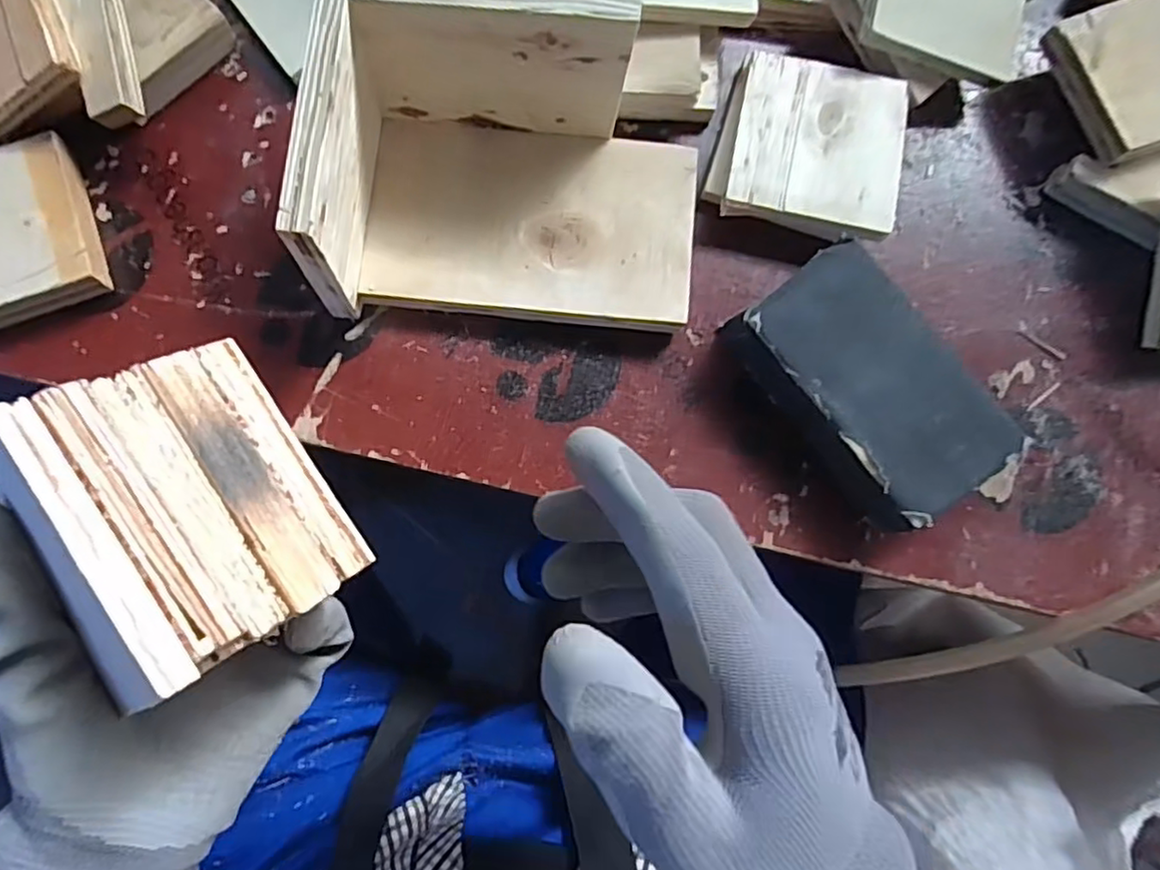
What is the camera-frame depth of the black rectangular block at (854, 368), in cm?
33.5
